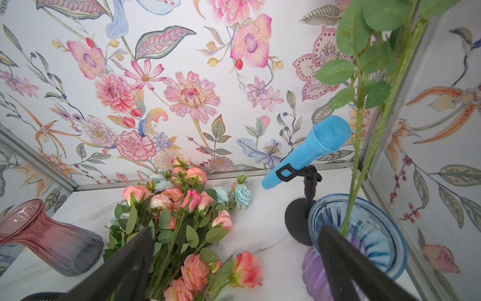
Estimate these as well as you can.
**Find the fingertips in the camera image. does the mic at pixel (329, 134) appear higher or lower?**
higher

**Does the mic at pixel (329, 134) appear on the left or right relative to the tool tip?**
right

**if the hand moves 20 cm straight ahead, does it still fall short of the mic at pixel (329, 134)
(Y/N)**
N

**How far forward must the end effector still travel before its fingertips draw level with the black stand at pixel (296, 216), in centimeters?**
25.3

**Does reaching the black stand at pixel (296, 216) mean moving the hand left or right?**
right

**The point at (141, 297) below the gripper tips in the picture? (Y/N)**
Y

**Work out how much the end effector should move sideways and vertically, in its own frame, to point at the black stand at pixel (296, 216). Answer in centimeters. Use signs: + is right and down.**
[15.8, 26.6]

